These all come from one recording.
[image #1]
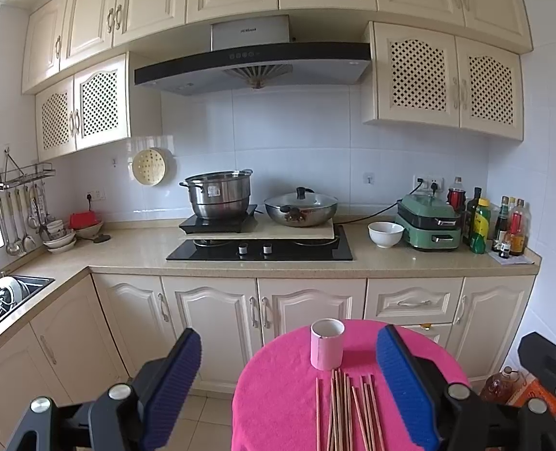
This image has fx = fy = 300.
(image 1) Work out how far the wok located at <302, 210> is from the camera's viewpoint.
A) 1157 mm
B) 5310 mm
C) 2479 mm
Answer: A)
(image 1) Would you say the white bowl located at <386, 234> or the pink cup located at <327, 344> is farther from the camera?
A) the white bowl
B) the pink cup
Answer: A)
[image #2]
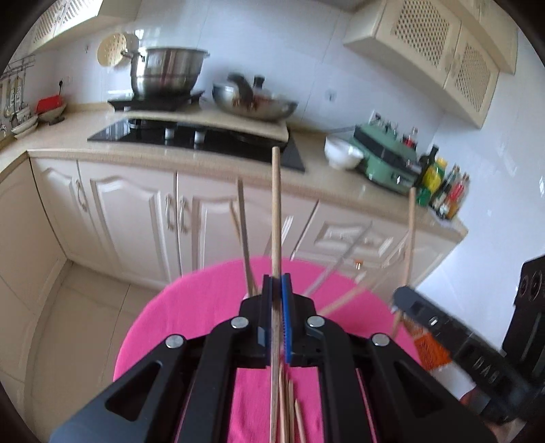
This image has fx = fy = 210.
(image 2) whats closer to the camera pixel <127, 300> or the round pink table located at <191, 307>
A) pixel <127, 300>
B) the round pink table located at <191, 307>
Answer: B)
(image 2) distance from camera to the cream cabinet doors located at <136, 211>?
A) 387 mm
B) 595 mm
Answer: B)
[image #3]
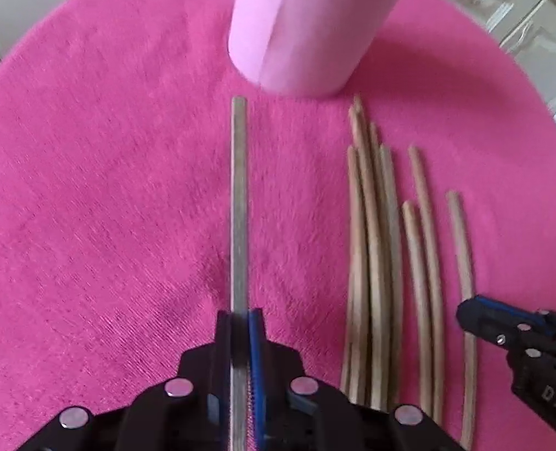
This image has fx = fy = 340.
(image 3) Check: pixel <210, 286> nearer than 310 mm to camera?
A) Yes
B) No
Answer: A)
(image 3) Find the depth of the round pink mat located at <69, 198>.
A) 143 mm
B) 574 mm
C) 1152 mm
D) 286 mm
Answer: A)
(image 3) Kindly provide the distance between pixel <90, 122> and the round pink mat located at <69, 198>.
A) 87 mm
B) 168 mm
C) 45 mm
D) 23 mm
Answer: C)
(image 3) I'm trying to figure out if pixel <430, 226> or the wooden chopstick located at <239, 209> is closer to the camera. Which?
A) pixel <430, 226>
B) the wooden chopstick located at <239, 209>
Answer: B)
